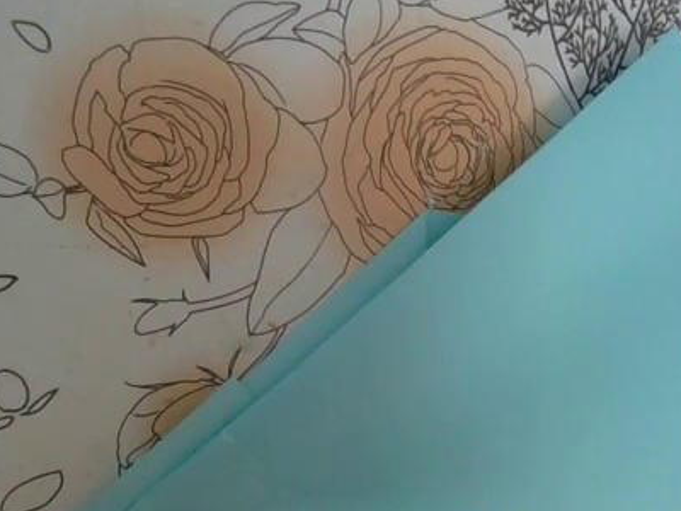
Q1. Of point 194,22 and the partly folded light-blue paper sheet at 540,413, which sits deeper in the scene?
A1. The partly folded light-blue paper sheet at 540,413.

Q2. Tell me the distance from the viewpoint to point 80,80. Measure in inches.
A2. 3.3 in.

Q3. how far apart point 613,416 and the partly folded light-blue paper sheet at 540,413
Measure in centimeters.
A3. 1.7 cm.

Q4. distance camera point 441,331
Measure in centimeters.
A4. 10.7 cm.

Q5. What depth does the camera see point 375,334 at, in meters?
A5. 0.103 m.

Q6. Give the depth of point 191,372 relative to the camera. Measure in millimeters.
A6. 91 mm.

